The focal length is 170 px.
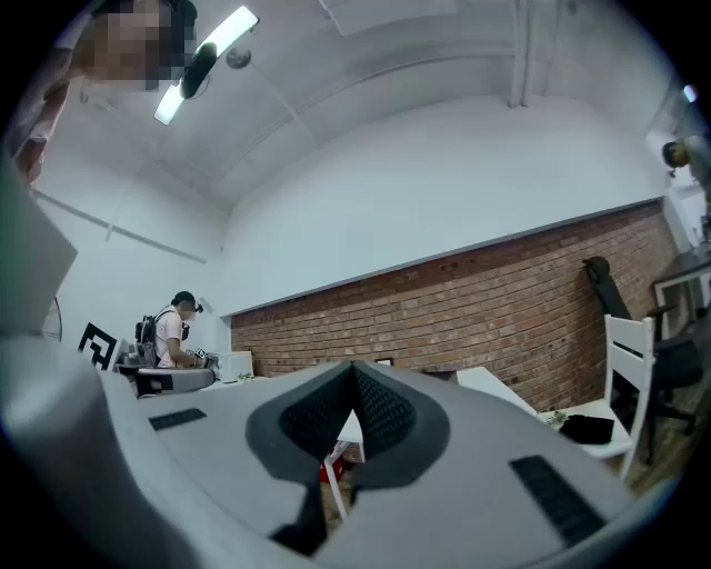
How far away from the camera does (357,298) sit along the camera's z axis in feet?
3.85

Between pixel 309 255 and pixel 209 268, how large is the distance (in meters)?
1.65

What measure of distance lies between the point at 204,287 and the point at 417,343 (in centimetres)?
238.7

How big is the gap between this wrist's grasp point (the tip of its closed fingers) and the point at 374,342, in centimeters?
100.8

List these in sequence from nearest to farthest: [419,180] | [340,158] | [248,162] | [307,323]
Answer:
[419,180]
[307,323]
[340,158]
[248,162]

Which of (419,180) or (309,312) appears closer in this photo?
(419,180)

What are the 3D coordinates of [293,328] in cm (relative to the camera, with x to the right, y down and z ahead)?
(-53.4, 39.3, 133.8)

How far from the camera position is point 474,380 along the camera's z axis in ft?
2.06

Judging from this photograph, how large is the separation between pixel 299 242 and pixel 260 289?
0.57 meters

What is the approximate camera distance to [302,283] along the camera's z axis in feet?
4.00

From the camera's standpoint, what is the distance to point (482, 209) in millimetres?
823

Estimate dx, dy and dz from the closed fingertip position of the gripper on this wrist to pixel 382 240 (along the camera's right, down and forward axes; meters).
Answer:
(0.171, -0.317, 0.932)

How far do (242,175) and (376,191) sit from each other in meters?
1.96

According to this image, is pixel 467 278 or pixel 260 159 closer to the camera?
pixel 467 278

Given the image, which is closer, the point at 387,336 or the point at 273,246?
the point at 387,336

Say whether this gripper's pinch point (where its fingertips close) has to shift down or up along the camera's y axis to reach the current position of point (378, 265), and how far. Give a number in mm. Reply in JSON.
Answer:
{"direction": "up", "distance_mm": 157}

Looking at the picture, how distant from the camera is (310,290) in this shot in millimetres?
1195

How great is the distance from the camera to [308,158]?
166.4 cm

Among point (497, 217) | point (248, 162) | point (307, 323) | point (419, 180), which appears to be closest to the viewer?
point (497, 217)

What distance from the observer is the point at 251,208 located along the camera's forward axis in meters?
1.91

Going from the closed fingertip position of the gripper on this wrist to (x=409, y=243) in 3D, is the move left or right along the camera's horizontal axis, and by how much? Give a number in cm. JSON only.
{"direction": "right", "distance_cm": 32.2}

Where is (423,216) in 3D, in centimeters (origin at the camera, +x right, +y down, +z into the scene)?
(41.9, -41.3, 96.7)

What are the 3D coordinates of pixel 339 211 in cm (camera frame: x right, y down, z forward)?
(-13.7, -54.9, 124.3)

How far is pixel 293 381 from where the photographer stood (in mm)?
76

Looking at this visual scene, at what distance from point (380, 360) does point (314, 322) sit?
57.8 centimetres

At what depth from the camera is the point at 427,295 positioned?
98.6 centimetres

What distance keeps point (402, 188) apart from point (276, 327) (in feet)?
5.12
